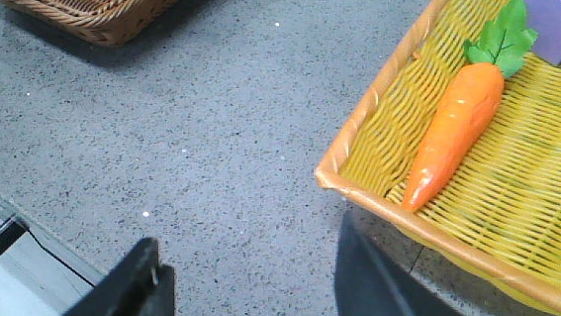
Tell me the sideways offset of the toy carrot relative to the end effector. 160 millimeters to the right.
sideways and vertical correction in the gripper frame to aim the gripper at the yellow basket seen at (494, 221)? 165 millimeters to the right, 98 millimeters down.
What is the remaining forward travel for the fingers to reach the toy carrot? Approx. 243 millimeters.
